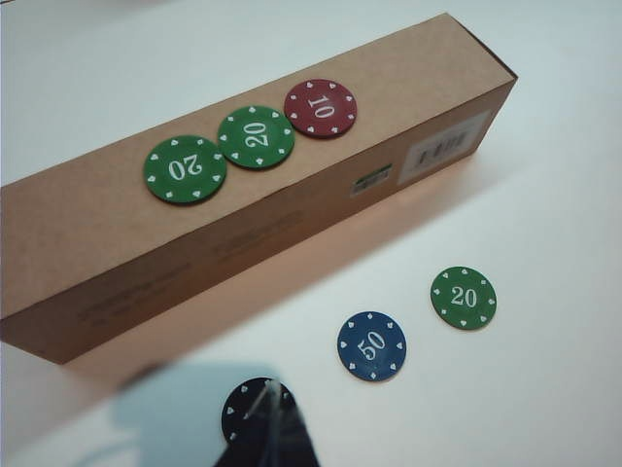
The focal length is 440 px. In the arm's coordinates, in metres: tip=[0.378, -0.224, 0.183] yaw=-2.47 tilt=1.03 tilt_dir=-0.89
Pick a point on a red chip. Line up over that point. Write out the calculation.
Red chip: pixel (321, 107)
Going straight down, the gripper lands at: (297, 458)
Offset right in the image: about 0.008 m
Offset up in the image: about 0.161 m
Image right, in the arm's axes = (cos(yaw), sin(yaw)) = (cos(-2.47), sin(-2.47)) = (-0.783, -0.622)
Image up, in the arm's axes = (-sin(yaw), cos(yaw)) = (0.622, -0.783)
Move = offset right * image right + offset up * image up = 0.008 * (-0.783, -0.622) + 0.161 * (0.622, -0.783) = (0.094, -0.131) m
Target = tip + move = (0.378, -0.224) + (0.094, -0.131) = (0.472, -0.355) m
Distance to move = sqrt(0.094^2 + (-0.131)^2) = 0.161 m
Lined up before moving (within 0.02 m)? 0.161 >= 0.02, so no
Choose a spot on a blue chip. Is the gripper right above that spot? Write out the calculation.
Blue chip: pixel (372, 341)
Going straight down, the gripper lands at: (297, 458)
Offset right in the image: about 0.040 m
Offset up in the image: about 0.060 m
Image right, in the arm's axes = (cos(yaw), sin(yaw)) = (cos(-2.47), sin(-2.47)) = (-0.783, -0.622)
Image up, in the arm's axes = (-sin(yaw), cos(yaw)) = (0.622, -0.783)
Move = offset right * image right + offset up * image up = 0.040 * (-0.783, -0.622) + 0.060 * (0.622, -0.783) = (0.006, -0.072) m
Target = tip + move = (0.378, -0.224) + (0.006, -0.072) = (0.384, -0.296) m
Distance to move = sqrt(0.006^2 + (-0.072)^2) = 0.072 m
Lined up (within 0.02 m)? 0.072 >= 0.02, so no
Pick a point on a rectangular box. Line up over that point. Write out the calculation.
Rectangular box: pixel (100, 257)
Going straight down, the gripper lands at: (297, 458)
Offset right in the image: about -0.087 m
Offset up in the image: about 0.072 m
Image right, in the arm's axes = (cos(yaw), sin(yaw)) = (cos(-2.47), sin(-2.47)) = (-0.783, -0.622)
Image up, in the arm's axes = (-sin(yaw), cos(yaw)) = (0.622, -0.783)
Move = offset right * image right + offset up * image up = -0.087 * (-0.783, -0.622) + 0.072 * (0.622, -0.783) = (0.113, -0.002) m
Target = tip + move = (0.378, -0.224) + (0.113, -0.002) = (0.491, -0.226) m
Distance to move = sqrt(0.113^2 + (-0.002)^2) = 0.113 m
Lined up before moving (within 0.02 m)? 0.113 >= 0.02, so no
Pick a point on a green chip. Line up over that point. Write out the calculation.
Green chip: pixel (463, 296)
Going straight down, the gripper lands at: (297, 458)
Offset right in the image: about 0.095 m
Offset up in the image: about 0.089 m
Image right, in the arm's axes = (cos(yaw), sin(yaw)) = (cos(-2.47), sin(-2.47)) = (-0.783, -0.622)
Image up, in the arm's axes = (-sin(yaw), cos(yaw)) = (0.622, -0.783)
Move = offset right * image right + offset up * image up = 0.095 * (-0.783, -0.622) + 0.089 * (0.622, -0.783) = (-0.019, -0.129) m
Target = tip + move = (0.378, -0.224) + (-0.019, -0.129) = (0.359, -0.353) m
Distance to move = sqrt((-0.019)^2 + (-0.129)^2) = 0.130 m
Lined up before moving (within 0.02 m)? 0.130 >= 0.02, so no
